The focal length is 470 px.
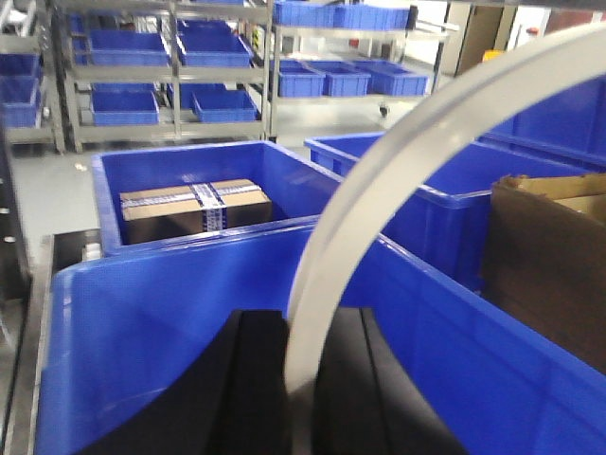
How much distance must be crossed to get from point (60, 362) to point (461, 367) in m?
0.324

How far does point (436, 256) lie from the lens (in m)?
0.687

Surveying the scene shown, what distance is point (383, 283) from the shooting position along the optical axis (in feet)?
1.702

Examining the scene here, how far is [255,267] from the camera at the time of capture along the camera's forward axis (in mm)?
526

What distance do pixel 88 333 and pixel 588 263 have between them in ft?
1.784

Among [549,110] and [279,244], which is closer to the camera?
[279,244]

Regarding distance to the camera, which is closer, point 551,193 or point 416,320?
point 416,320

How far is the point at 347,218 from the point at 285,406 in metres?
0.039

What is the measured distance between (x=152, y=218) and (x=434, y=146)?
0.766m

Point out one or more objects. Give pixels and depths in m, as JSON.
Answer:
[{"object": "taped carton", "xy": [194, 203], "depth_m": 0.865}, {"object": "blue bin", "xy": [143, 323], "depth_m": 0.492}]

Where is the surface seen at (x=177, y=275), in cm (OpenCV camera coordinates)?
(-12.0, 7.2, 49.0)

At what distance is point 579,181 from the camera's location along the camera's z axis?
2.269ft

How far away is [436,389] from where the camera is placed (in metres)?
0.451

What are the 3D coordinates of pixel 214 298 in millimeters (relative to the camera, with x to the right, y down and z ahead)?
(-86, 101, 517)

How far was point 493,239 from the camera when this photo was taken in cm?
66.4

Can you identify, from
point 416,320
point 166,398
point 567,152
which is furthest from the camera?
point 567,152

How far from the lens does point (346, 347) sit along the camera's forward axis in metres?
0.096

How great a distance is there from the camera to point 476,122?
9.8 cm
